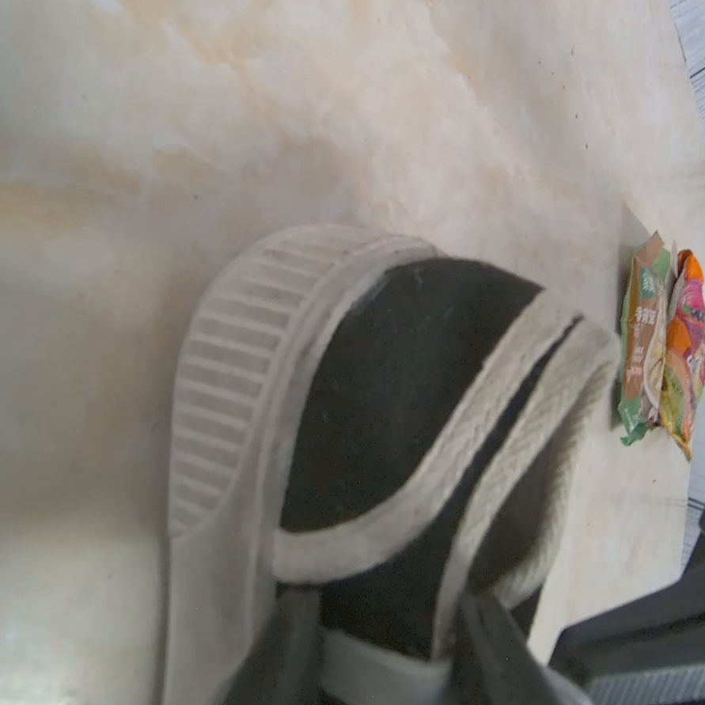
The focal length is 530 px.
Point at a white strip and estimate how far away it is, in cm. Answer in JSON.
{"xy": [578, 358], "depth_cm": 9.9}
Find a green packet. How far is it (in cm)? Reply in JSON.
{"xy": [642, 324], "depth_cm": 39.4}
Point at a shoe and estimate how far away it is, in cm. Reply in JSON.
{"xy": [393, 380], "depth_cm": 9.4}
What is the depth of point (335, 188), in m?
0.16
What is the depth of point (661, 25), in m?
0.45
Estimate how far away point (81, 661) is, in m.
0.11
